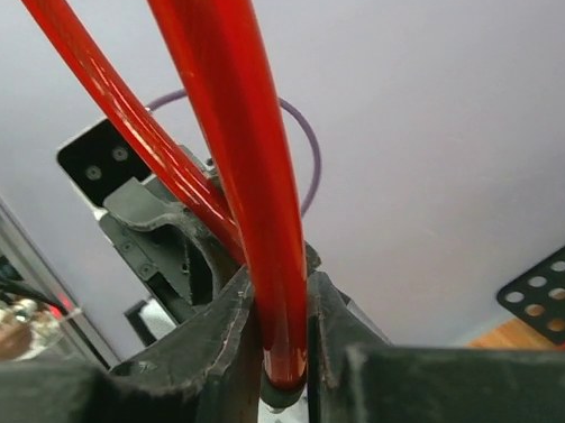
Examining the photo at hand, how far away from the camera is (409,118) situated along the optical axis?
0.700m

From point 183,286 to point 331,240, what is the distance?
0.529m

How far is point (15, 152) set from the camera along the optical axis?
643 mm

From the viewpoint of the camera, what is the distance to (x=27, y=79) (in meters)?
0.621

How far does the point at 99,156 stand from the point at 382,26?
50.7 cm

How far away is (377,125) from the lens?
69.8 cm

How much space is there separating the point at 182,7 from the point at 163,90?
61.0 centimetres

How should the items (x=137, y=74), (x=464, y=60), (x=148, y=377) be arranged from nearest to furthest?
(x=148, y=377), (x=137, y=74), (x=464, y=60)

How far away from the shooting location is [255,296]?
0.113 metres

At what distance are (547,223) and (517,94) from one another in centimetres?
22.3

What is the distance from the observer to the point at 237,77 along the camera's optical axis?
0.078 m

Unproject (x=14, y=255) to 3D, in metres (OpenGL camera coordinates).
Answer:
(-0.362, -0.059, -0.664)

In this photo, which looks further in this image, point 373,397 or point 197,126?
point 197,126

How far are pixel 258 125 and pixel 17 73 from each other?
25.45 inches

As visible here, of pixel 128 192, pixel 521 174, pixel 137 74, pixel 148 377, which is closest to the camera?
pixel 148 377

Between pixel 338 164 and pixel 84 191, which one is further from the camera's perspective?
pixel 338 164

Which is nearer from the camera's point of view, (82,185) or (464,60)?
(82,185)

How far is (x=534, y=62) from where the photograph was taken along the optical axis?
2.292 feet

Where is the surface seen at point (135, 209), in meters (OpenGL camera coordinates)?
(-0.071, 0.001, -0.236)

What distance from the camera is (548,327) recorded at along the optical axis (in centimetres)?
62.5

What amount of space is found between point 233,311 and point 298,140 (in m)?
0.599

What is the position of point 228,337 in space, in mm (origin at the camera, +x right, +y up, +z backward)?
(-10, -23, -90)

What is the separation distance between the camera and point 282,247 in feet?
0.330
